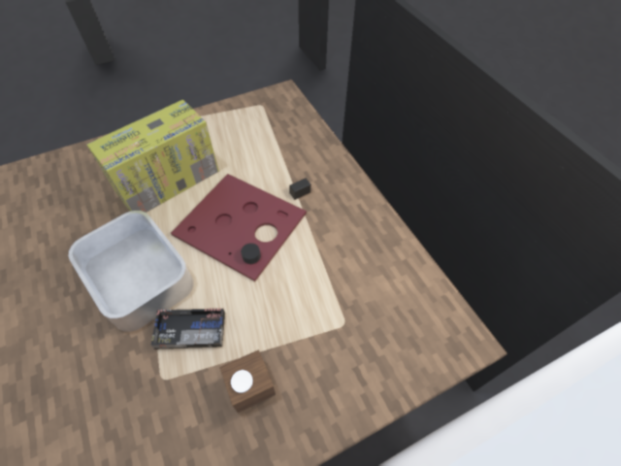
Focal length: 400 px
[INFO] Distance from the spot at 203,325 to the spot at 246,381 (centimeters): 15.7 cm
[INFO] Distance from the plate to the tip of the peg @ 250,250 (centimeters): 2.0 cm
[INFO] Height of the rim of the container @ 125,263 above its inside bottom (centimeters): 5.6 cm
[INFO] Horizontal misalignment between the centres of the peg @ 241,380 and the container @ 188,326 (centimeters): 14.9 cm
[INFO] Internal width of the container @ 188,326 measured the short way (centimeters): 5.6 cm
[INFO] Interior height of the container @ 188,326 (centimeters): 1.7 cm
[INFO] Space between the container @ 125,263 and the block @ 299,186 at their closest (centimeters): 27.1 cm
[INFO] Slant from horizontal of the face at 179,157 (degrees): 90 degrees
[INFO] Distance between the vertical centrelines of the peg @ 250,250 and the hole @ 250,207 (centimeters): 12.2 cm
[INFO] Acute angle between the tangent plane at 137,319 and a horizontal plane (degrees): 90 degrees
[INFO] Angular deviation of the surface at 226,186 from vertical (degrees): 90 degrees
